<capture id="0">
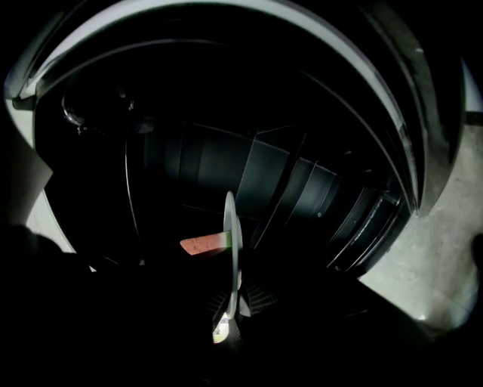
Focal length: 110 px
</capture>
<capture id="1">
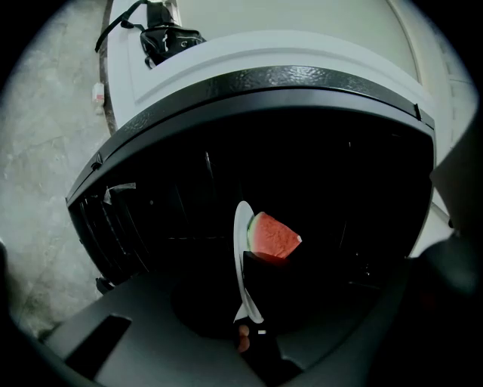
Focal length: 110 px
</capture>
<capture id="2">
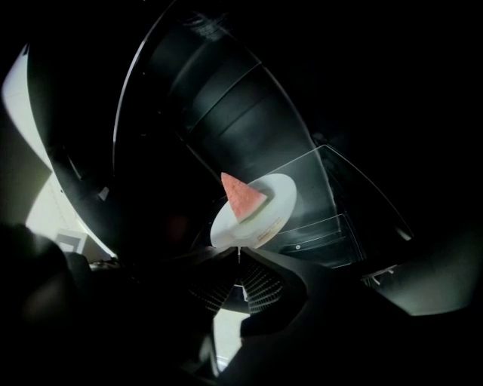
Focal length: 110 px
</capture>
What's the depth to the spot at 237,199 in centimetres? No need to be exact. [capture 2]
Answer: 15 centimetres
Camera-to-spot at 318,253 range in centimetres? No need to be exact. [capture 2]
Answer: 38 centimetres
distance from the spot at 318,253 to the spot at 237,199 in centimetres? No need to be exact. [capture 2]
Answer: 46 centimetres
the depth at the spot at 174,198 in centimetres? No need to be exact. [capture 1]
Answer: 38 centimetres
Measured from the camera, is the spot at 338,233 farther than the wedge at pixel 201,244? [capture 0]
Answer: yep
